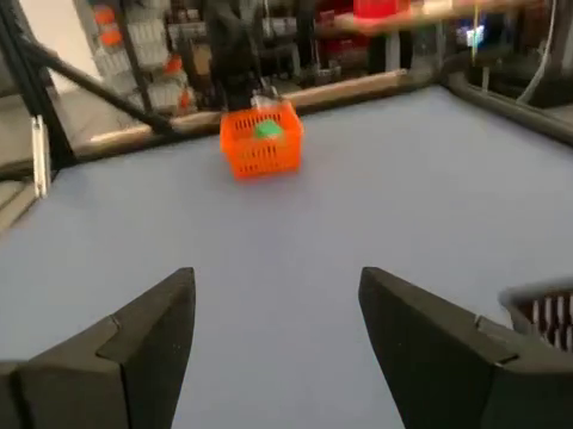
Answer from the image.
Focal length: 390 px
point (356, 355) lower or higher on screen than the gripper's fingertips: lower
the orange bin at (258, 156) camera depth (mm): 516
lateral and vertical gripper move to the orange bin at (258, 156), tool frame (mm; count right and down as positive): 13, 53
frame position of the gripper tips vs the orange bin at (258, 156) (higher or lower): lower
